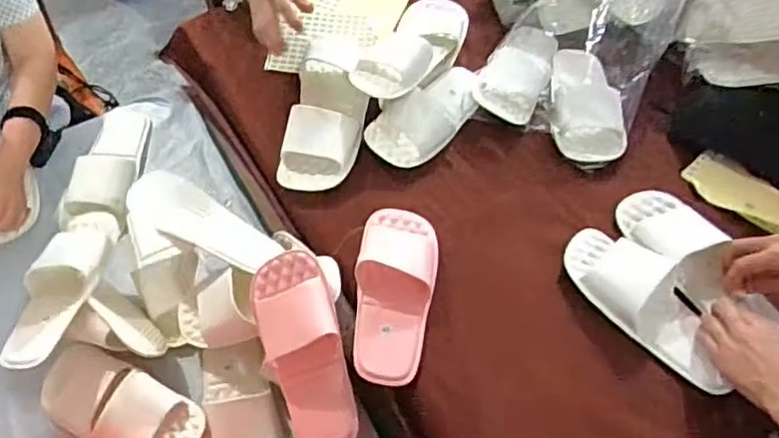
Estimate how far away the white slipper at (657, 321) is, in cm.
78.5
